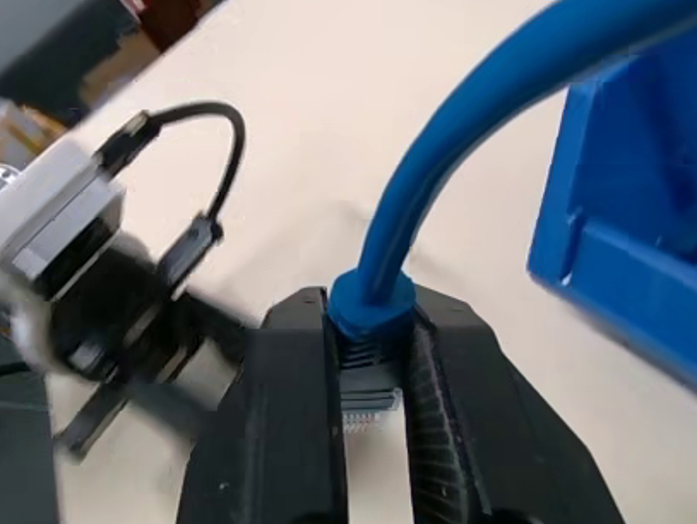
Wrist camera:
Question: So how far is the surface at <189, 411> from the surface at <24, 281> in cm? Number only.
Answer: 7.3

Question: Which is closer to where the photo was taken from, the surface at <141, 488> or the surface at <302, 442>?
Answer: surface at <302, 442>

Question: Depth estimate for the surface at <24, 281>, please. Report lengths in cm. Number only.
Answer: 20.3

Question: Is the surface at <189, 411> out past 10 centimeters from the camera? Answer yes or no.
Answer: yes

